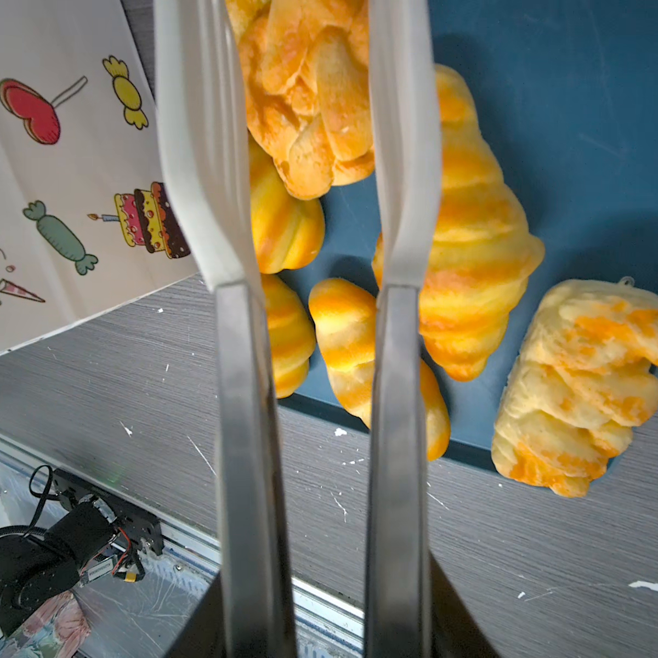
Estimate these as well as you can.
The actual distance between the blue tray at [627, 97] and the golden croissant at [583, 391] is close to 125 mm.
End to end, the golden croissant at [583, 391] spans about 107 mm.
